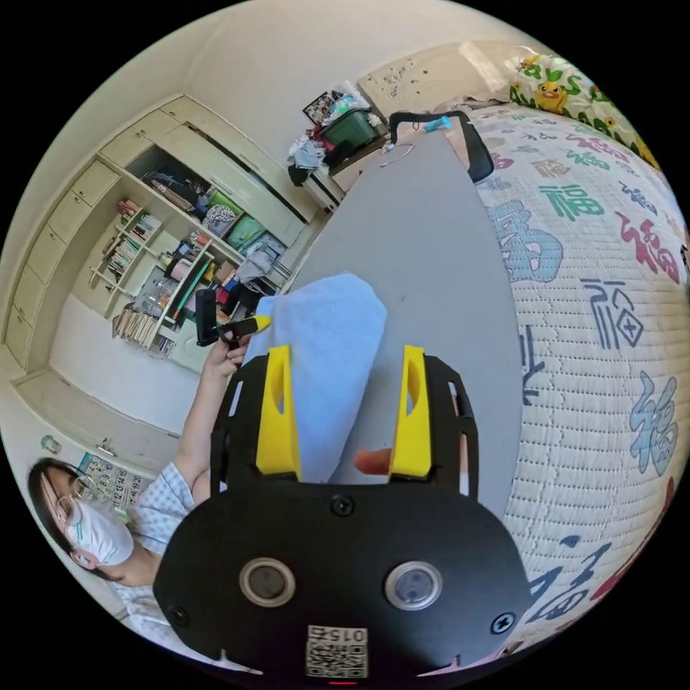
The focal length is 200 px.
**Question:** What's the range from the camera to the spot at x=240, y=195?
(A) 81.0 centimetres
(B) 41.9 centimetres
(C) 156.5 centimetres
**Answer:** C

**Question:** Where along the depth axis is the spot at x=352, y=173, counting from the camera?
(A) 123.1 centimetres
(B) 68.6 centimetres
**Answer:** A

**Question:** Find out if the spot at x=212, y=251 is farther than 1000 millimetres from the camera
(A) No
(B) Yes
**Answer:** B

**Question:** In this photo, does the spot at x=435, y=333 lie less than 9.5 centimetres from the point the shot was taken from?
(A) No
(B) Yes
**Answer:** A

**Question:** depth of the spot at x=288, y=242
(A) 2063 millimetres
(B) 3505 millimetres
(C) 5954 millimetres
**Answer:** A

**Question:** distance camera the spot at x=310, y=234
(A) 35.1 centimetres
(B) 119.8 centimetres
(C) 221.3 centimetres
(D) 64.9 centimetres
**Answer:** C

